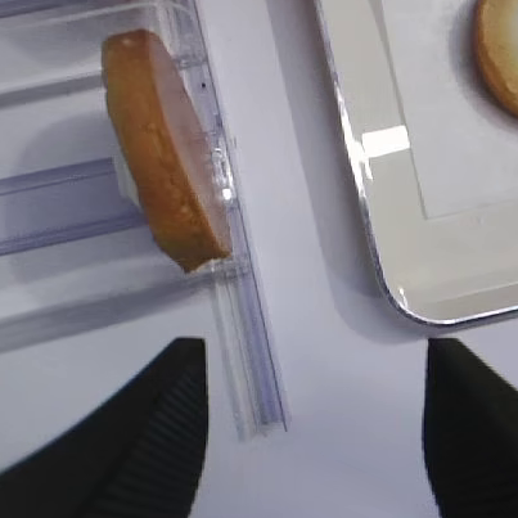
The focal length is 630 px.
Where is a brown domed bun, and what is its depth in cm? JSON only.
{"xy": [166, 171], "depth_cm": 20.6}
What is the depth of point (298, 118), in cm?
31.0
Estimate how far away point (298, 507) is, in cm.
30.1
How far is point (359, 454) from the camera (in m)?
0.303
